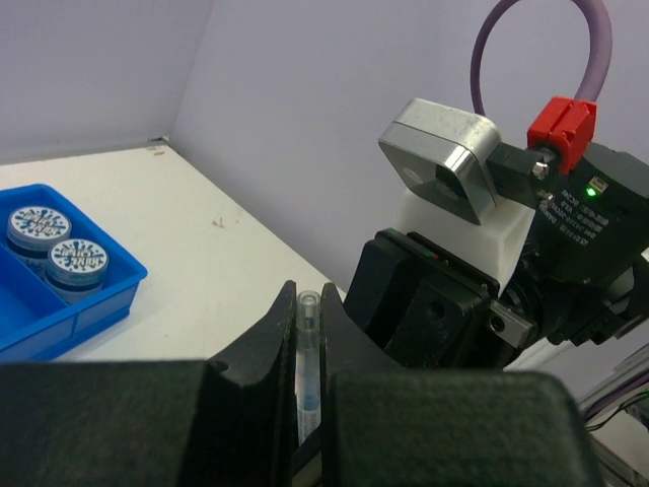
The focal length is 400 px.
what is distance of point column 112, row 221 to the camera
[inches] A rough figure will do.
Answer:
~25 inches
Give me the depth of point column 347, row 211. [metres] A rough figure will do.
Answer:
~0.81 metres
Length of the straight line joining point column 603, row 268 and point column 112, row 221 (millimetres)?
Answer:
~668 millimetres
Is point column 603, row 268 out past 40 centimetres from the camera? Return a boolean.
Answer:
false
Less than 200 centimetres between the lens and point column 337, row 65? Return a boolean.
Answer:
true
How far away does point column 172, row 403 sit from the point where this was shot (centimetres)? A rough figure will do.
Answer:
~4 centimetres
